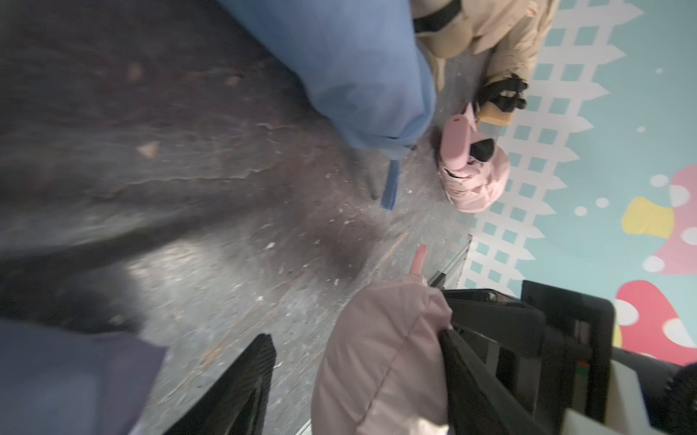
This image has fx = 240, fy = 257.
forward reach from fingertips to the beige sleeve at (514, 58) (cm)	31.6
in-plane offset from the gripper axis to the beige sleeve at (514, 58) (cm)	21.9 to the right and 11.3 up
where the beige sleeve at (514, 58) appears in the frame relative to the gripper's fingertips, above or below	above
